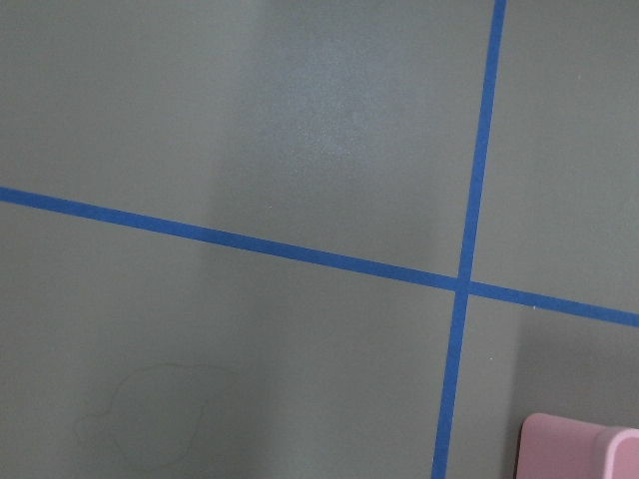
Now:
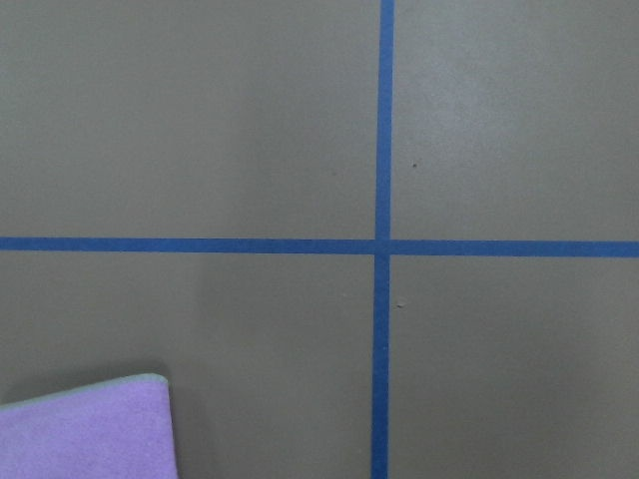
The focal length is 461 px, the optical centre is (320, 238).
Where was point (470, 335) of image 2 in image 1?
out of view
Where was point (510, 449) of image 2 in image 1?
out of view
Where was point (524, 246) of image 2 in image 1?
[41, 200]
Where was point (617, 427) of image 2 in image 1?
[62, 359]
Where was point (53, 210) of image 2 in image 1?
out of view
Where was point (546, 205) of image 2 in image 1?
[73, 168]
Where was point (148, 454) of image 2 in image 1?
out of view
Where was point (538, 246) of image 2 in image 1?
[53, 202]
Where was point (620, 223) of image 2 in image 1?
[127, 195]
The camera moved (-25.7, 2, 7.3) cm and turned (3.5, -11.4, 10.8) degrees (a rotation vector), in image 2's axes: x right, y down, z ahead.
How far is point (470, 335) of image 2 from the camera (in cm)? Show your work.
Same point in image 1: out of view, so can't triangulate
Depth by eye ≈ 28.1 cm
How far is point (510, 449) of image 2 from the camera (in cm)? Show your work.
Same point in image 1: out of view, so can't triangulate
Depth by eye ≈ 26.4 cm
